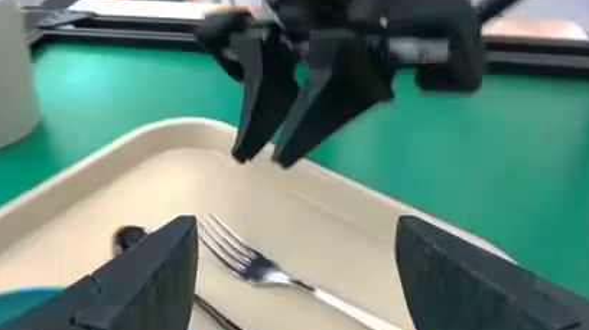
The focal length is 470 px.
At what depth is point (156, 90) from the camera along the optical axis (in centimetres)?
52.9

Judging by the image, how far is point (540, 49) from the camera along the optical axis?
1.882ft

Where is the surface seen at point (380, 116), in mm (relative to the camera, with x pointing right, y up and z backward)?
(87, 51, -492)

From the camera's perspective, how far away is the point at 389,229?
1.170ft

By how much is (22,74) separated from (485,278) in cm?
46.7

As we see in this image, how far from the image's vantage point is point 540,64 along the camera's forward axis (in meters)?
0.56

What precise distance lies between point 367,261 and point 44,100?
0.40m

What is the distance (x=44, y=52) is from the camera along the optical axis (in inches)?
23.39

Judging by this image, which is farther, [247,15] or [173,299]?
[247,15]

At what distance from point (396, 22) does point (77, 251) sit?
274 mm

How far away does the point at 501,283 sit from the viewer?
0.07 metres

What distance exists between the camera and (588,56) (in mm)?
563

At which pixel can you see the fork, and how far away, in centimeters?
(280, 275), 33.1 centimeters

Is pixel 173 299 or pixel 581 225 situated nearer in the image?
pixel 173 299

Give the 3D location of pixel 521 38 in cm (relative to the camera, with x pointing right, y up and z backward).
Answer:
(27.2, 15.3, -58.0)

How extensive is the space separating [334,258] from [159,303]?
0.28 metres

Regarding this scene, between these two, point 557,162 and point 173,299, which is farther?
point 557,162

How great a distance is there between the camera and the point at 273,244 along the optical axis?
35.5 centimetres
